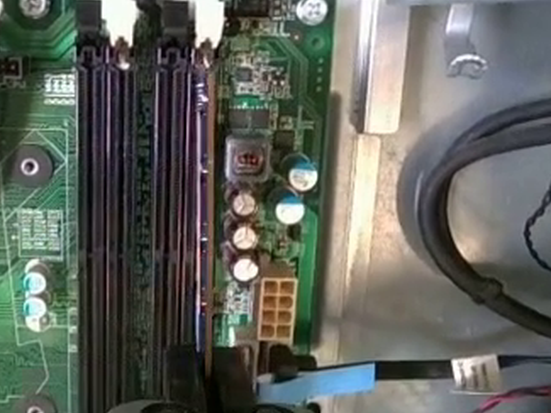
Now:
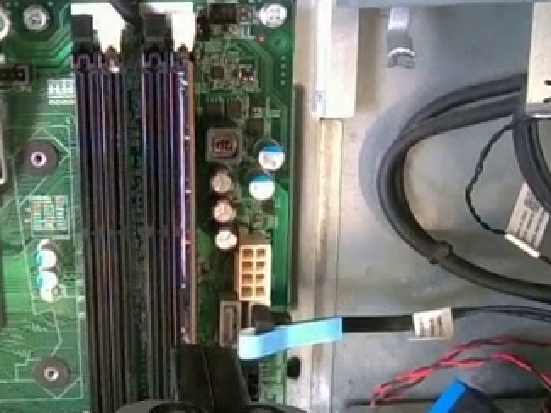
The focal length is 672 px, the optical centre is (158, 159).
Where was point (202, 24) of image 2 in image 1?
[230, 16]
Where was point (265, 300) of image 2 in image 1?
[287, 341]
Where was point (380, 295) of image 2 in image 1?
[417, 338]
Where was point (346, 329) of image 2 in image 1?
[379, 376]
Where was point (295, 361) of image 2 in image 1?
[315, 406]
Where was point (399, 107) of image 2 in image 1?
[446, 123]
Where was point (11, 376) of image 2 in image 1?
out of view
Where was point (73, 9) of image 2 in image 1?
out of view
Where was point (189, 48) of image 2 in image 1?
[213, 43]
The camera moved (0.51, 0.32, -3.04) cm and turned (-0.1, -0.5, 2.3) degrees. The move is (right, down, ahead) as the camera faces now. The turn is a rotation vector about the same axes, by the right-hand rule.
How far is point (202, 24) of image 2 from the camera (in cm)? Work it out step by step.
Match in image 1: (230, 16)
Lens distortion: small
Corrected for the turn = (230, 16) rotated by (0.1, 0.5, -2.3) degrees = (230, 12)
Disparity in x = 230 - 202 = 28 px
Pixels from centre = 230 - 158 = 72 px
Depth = (focal length * move right - pixels from centre * move ahead) / disparity = (672 * 0.51 - 72 * (-3.04)) / 28 = (342.72 - (-218.88)) / 28 = 561.6 / 28 = 20.1 cm
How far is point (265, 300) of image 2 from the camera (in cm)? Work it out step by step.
Match in image 1: (287, 341)
Lens distortion: small
Corrected for the turn = (287, 341) rotated by (0.1, 0.5, -2.3) degrees = (300, 335)
Disparity in x = 300 - 265 = 35 px
Pixels from centre = 300 - 158 = 142 px
Depth = (focal length * move right - pixels from centre * move ahead) / disparity = (672 * 0.51 - 142 * (-3.04)) / 35 = (342.72 - (-431.68)) / 35 = 774.4 / 35 = 22.1 cm
